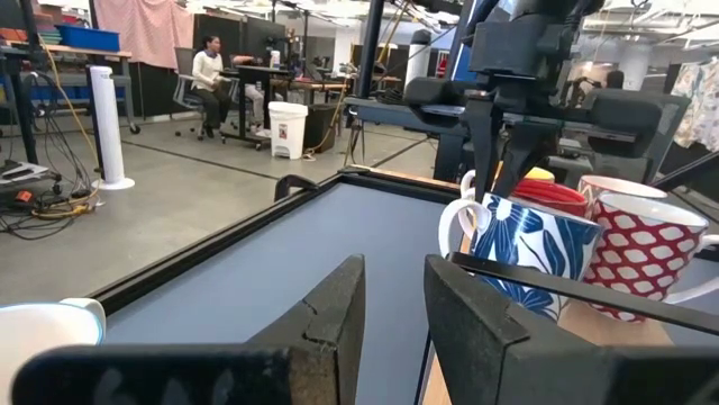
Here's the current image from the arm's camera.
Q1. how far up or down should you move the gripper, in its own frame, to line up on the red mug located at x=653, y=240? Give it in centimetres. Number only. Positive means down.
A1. 8.2

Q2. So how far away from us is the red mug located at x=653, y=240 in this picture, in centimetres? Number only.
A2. 31.7

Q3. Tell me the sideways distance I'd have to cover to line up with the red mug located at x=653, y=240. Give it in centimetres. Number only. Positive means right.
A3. 24.5

